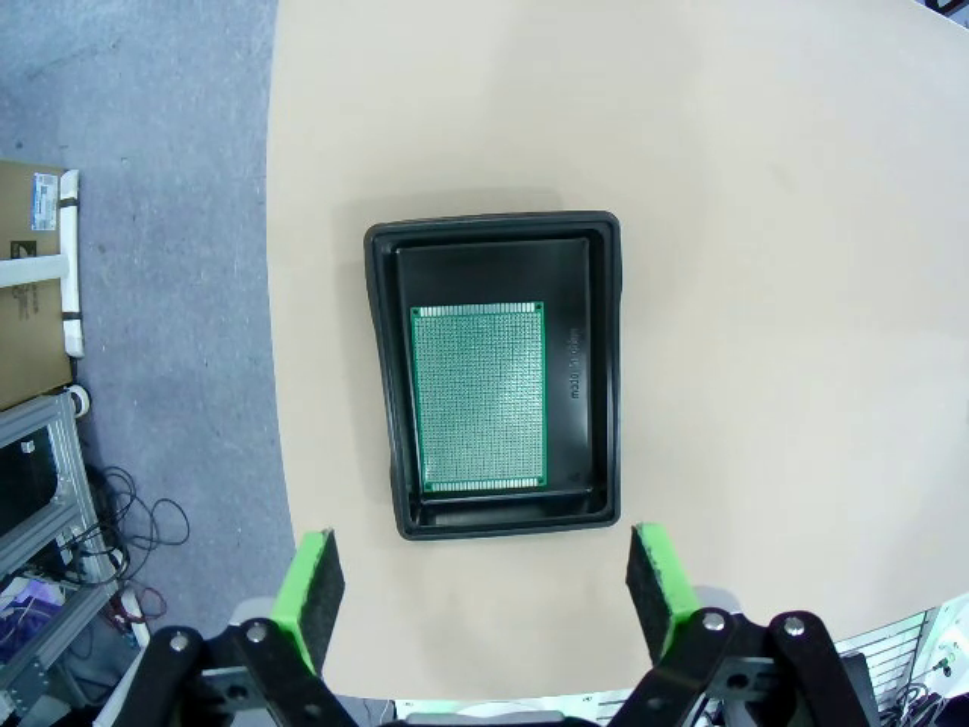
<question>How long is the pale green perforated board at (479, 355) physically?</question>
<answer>11.8 centimeters</answer>
